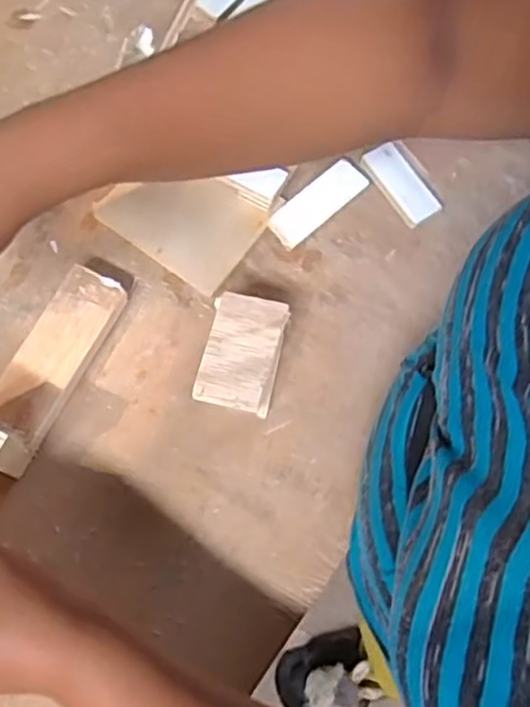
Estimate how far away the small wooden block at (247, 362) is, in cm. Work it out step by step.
Endpoints: (257, 297), (228, 408)
Physical size: about 7.4 cm
Apparent size = sqrt((257 - 228)^2 + (408 - 297)^2) = 115 px
Focal length: about 710 px
Depth = focal length * physical size / apparent size = 710 * 7.4 / 115 = 45.7 cm
